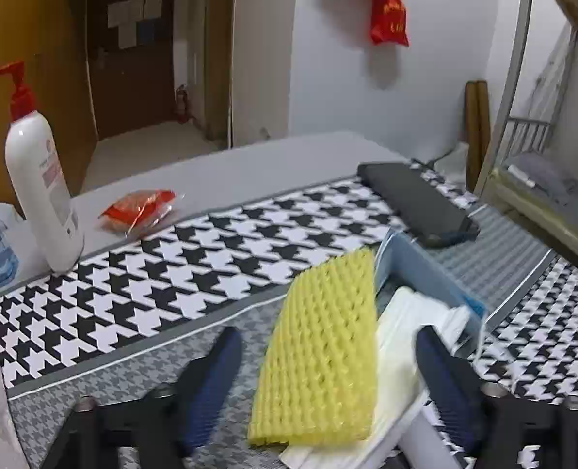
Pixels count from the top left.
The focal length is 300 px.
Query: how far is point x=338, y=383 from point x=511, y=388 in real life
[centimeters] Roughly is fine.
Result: 14 centimeters
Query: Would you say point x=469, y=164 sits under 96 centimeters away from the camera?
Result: Nope
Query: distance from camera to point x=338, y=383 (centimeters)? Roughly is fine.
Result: 11 centimeters
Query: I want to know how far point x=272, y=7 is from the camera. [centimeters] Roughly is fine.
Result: 111 centimeters
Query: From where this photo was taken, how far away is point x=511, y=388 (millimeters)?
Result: 138 millimeters
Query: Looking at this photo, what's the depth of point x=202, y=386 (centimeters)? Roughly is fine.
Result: 7 centimeters
